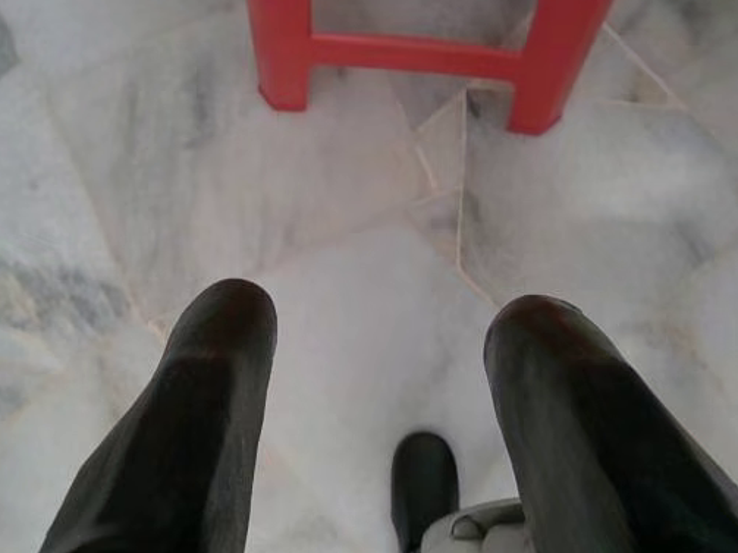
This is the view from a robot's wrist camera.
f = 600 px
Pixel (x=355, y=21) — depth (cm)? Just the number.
69.1
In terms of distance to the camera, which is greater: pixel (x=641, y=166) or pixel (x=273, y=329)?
pixel (x=641, y=166)
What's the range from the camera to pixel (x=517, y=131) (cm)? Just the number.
66.9
